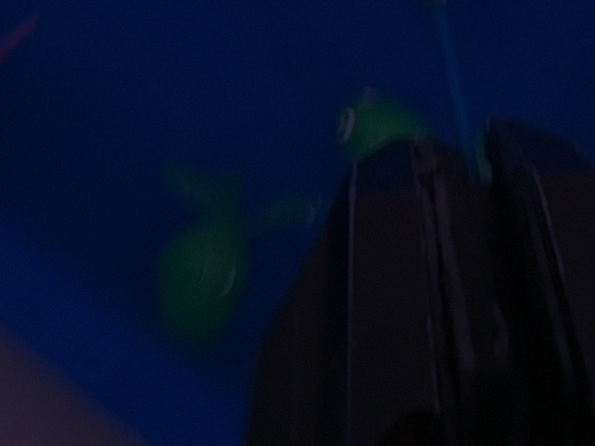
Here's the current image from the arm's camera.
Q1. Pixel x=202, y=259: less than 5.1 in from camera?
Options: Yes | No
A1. No

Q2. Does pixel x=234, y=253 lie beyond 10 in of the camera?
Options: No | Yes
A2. No

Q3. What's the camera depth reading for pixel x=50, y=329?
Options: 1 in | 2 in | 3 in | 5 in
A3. 5 in

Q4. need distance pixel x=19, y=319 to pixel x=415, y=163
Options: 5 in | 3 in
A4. 3 in

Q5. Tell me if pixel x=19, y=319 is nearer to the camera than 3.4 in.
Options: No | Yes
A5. No

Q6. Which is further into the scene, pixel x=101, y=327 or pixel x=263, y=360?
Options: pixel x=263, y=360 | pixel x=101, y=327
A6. pixel x=101, y=327

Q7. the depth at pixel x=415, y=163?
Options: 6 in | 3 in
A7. 3 in

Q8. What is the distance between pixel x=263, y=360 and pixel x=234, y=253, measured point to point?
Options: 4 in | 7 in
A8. 4 in

